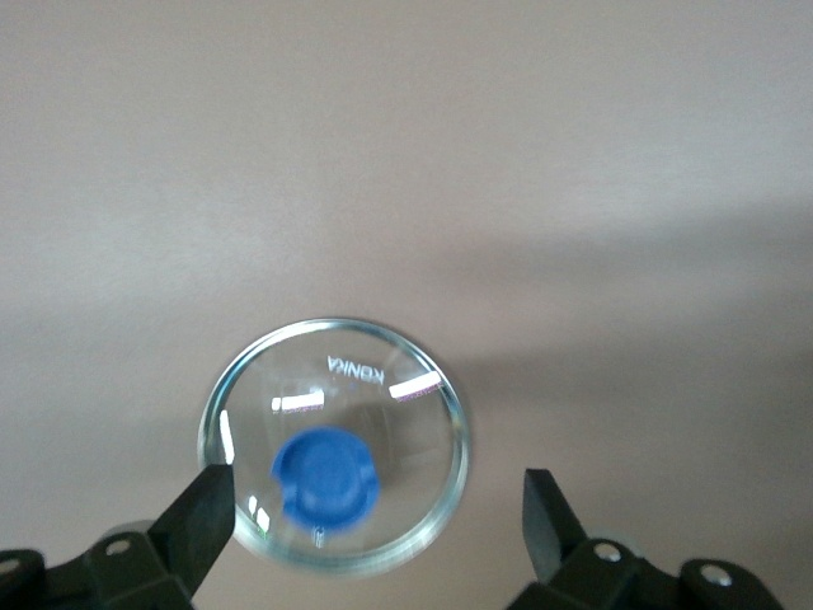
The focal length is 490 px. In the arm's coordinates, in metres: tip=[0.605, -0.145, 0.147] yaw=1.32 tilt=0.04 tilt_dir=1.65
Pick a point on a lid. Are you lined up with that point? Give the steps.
Lid: at (334, 418)
Spot straight below the gripper: (386, 388)
Offset right in the image ~ -0.034 m
Offset up in the image ~ -0.019 m
Image right, in the arm's axes = (cos(yaw), sin(yaw)) = (cos(1.32), sin(1.32)) = (0.248, 0.969)
Image up, in the arm's axes = (-sin(yaw), cos(yaw)) = (-0.969, 0.248)
Move = offset right * image right + offset up * image up = -0.034 * (0.248, 0.969) + (-0.019) * (-0.969, 0.248) = (0.010, -0.038) m
Goal = tip + move = (0.605, -0.145) + (0.010, -0.038) = (0.615, -0.183) m
Distance to move = sqrt(0.010**2 + (-0.038)**2) = 0.039 m
Lined up (within 0.02 m)? 0.039 >= 0.02, so no
